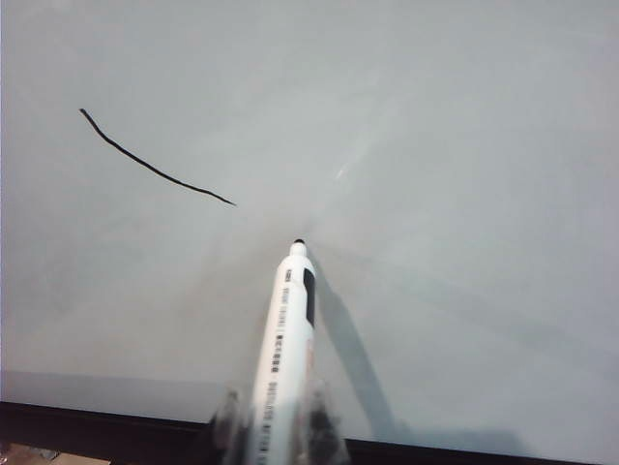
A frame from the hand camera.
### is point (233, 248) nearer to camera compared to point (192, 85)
nope

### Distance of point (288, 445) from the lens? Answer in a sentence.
I'd estimate 8.8 cm.

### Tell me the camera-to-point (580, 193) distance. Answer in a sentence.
The camera is 13.5 cm from point (580, 193).

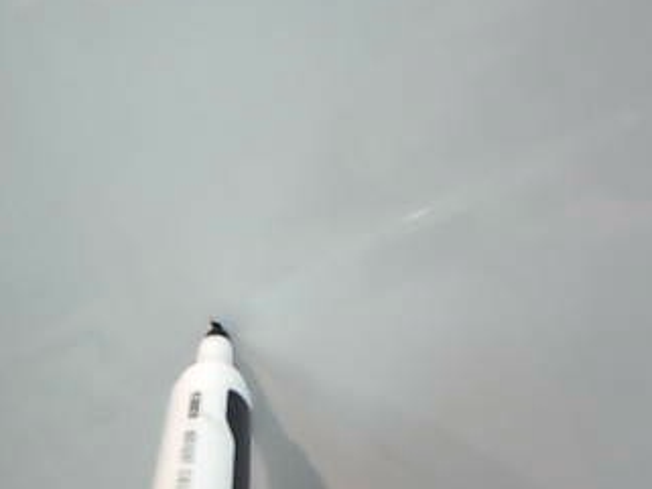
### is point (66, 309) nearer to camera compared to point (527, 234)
nope

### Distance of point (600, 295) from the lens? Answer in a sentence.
I'd estimate 14.3 cm.

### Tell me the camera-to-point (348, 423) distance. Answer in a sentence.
The camera is 18.1 cm from point (348, 423).

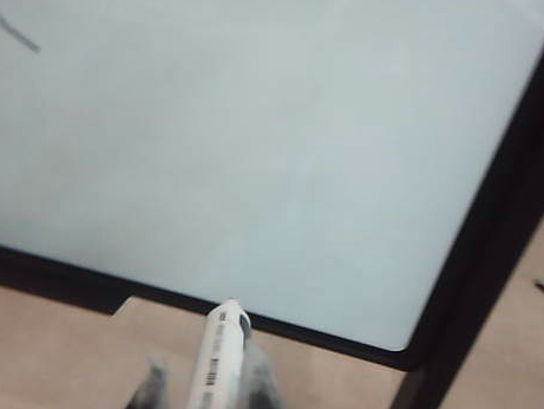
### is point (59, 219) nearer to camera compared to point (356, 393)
yep

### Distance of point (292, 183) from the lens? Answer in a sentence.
I'd estimate 33.8 cm.

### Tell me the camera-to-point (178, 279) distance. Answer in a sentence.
The camera is 39.7 cm from point (178, 279).

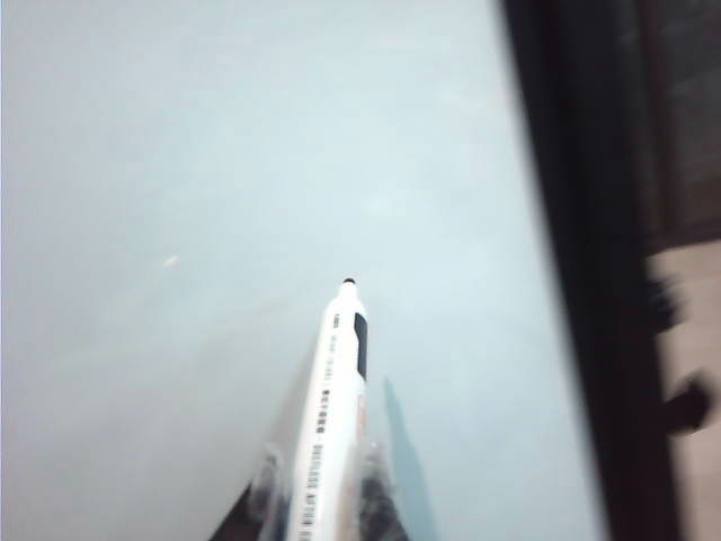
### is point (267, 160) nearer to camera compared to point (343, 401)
nope

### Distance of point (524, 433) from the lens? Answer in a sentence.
I'd estimate 24.4 cm.

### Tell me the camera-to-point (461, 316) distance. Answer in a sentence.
The camera is 22.4 cm from point (461, 316).

